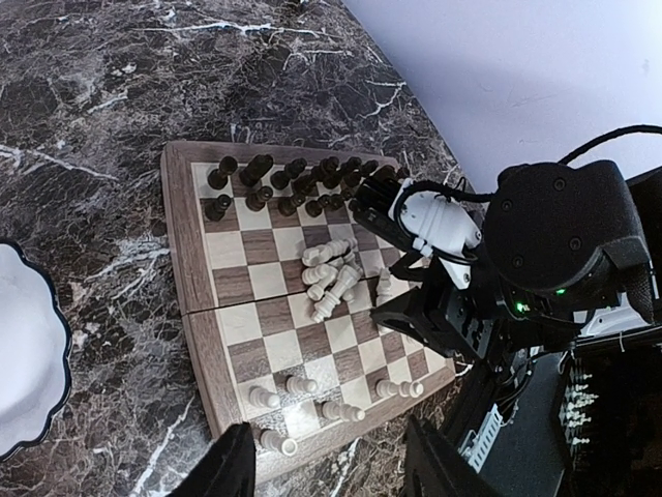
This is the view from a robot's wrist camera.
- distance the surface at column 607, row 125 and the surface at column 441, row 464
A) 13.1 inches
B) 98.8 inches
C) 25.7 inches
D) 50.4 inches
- C
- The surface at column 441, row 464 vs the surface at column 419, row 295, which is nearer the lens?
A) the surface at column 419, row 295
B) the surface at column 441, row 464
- B
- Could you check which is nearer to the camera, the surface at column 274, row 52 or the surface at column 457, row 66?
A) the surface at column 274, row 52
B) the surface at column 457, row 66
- A
